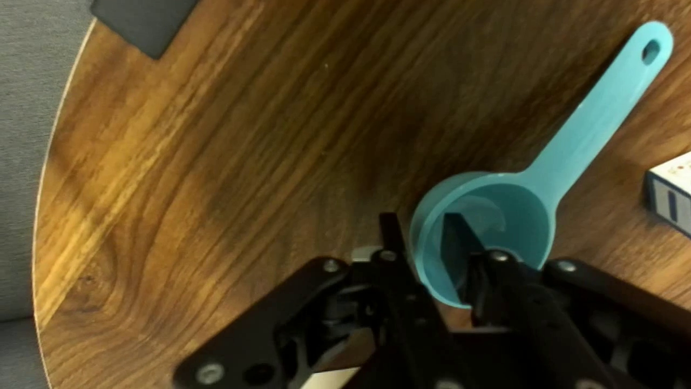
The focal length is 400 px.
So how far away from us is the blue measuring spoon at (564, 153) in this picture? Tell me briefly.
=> Roughly 0.176 m.
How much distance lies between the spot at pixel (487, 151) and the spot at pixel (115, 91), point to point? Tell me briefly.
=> Roughly 0.162 m.
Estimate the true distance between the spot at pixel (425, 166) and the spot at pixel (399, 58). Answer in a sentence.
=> They're about 0.051 m apart.
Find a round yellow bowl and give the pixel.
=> This image doesn't seem to have a round yellow bowl in it.
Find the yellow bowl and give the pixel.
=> There isn't a yellow bowl in this view.
